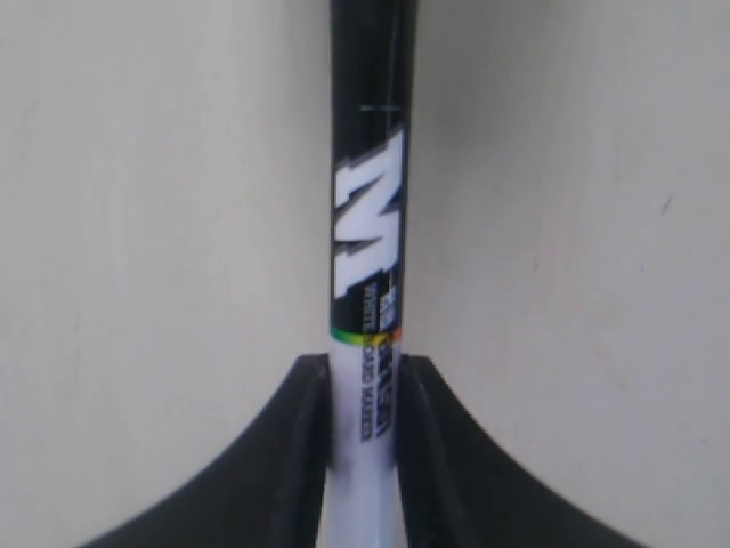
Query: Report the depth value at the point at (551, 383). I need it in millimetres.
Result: 160 mm.
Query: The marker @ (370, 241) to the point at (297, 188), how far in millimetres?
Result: 61 mm.
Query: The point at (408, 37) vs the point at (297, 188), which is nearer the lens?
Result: The point at (408, 37).
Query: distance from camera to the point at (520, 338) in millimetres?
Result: 157 mm.
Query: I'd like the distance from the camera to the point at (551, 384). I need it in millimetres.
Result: 160 mm.
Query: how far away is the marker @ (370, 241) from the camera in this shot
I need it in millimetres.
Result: 96 mm.
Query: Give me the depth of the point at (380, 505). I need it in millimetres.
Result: 107 mm.
